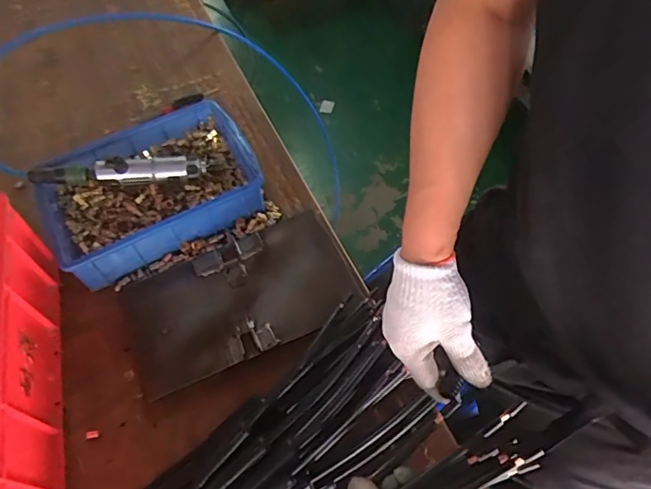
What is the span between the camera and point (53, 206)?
737 millimetres

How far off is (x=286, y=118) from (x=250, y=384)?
147.9 cm

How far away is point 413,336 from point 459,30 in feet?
0.879

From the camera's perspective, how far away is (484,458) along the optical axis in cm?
43.8

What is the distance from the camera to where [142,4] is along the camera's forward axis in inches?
44.57

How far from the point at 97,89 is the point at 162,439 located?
2.272 ft

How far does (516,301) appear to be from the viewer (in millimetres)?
505

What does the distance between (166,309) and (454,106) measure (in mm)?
459

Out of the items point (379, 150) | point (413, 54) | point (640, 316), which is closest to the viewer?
point (640, 316)

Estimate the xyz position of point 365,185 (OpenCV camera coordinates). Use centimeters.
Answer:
(14.4, -21.0, 174.5)

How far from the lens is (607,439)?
0.486 meters

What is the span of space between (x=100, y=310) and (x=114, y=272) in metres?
0.057

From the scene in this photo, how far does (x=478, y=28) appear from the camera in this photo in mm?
397

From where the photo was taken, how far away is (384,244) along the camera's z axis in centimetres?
163.3

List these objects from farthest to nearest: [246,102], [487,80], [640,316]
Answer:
[246,102] > [487,80] > [640,316]

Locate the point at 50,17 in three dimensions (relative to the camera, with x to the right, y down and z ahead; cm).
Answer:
(-65.2, -53.7, 116.1)

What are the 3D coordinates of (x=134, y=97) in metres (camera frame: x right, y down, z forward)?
(-0.360, -0.278, 0.925)

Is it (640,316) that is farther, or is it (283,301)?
(283,301)

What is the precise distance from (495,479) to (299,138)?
5.260 ft

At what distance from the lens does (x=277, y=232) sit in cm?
71.8

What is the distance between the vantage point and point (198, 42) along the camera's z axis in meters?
1.016

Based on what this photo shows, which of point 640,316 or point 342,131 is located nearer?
point 640,316

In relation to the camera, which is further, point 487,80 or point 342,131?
point 342,131
